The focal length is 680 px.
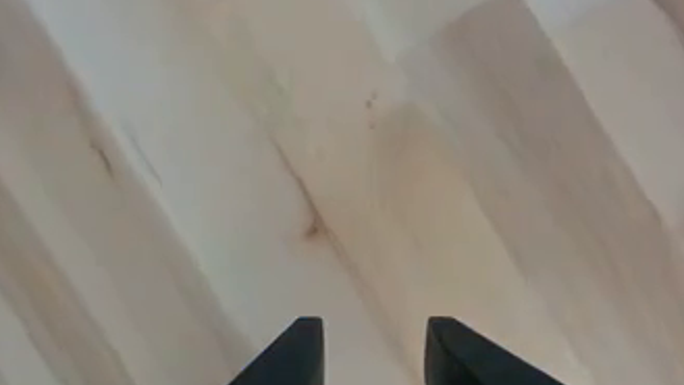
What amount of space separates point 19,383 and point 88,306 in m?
0.042

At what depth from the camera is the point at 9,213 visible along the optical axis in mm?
239

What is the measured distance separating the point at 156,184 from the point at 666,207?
163mm

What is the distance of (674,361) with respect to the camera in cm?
21.1

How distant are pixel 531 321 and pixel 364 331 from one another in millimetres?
53

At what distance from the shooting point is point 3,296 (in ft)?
0.793

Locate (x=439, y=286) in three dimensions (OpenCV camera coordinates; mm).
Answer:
(31, 30, 219)

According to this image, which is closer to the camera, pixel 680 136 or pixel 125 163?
pixel 680 136

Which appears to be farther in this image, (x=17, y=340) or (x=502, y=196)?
(x=17, y=340)

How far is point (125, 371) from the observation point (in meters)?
0.237

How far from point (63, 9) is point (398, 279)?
0.144 m

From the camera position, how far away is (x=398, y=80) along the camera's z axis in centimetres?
21.7

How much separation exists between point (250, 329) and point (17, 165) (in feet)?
0.329

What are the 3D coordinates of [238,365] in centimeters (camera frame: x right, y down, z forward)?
(-3.6, 6.0, 23.1)

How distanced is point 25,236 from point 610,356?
202 millimetres

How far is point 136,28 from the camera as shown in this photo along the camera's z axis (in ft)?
0.746

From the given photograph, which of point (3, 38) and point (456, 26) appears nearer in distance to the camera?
point (456, 26)

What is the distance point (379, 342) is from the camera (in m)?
0.223

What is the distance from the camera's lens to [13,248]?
24.0 centimetres

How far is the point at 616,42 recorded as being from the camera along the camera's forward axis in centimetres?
20.7

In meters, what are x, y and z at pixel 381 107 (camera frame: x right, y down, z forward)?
(0.012, -0.027, 0.218)
